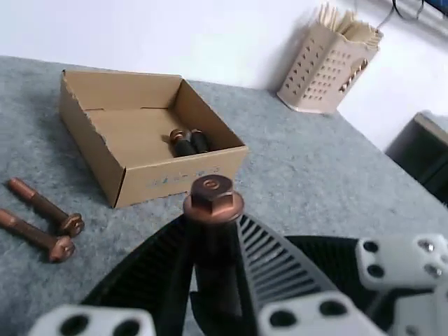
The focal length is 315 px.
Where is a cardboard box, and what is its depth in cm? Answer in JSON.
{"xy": [179, 180], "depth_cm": 30.2}
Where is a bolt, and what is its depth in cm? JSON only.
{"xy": [213, 200], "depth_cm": 10.0}
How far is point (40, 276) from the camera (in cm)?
21.3
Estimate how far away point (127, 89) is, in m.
0.374
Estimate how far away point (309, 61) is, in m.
0.612
